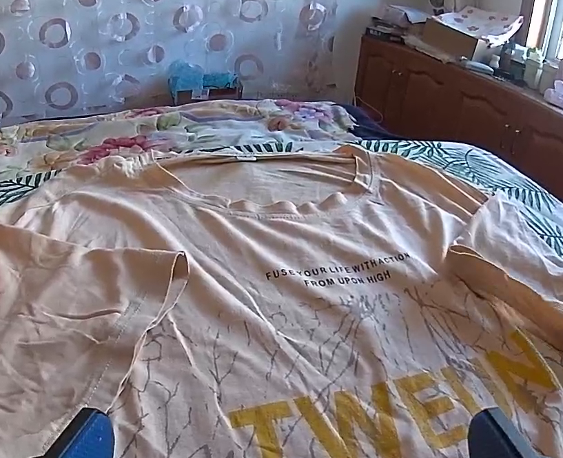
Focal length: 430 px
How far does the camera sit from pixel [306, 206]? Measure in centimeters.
33.6 centimeters
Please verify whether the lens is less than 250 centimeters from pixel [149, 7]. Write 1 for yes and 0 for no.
1
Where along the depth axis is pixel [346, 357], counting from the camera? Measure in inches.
8.3 inches
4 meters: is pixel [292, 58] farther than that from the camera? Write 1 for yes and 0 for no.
0
